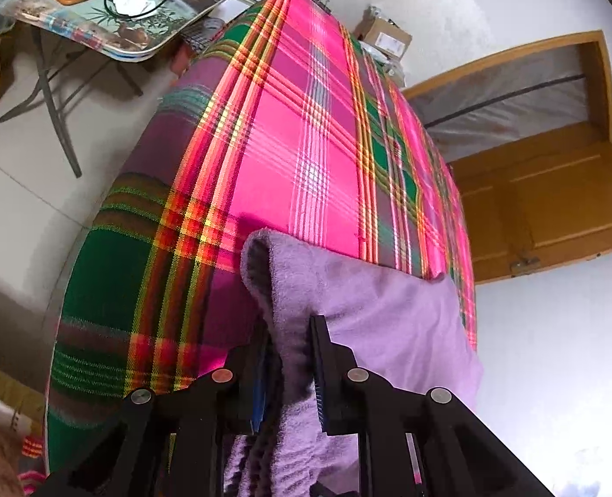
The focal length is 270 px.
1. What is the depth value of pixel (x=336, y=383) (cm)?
7.7 centimetres.
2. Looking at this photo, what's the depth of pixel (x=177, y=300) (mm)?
Around 99 millimetres.
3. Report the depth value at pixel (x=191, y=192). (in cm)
Somewhere near 11.4 centimetres.
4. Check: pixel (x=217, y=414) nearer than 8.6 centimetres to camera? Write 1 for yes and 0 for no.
1
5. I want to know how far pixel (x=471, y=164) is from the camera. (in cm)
Roughly 168.1 centimetres.
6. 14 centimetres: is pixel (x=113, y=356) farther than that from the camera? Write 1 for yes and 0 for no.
0
